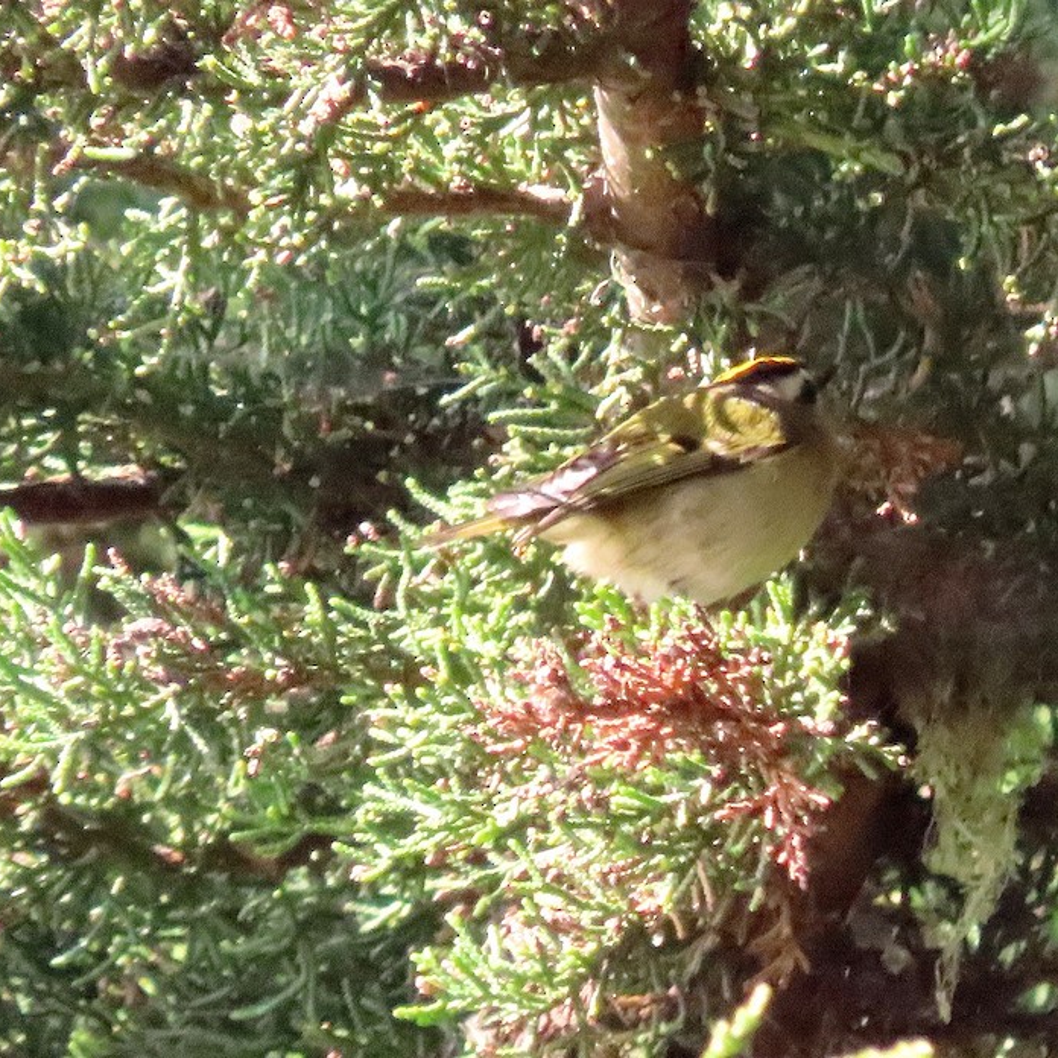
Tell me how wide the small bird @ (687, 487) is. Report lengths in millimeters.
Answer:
45 mm.
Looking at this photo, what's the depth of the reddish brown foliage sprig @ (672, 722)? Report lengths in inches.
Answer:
17.4 in.
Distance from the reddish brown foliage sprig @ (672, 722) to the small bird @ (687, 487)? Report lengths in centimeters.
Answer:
7.9 cm.
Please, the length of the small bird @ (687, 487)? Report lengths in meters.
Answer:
0.090 m.
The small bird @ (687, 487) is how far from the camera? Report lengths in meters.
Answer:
0.506 m.
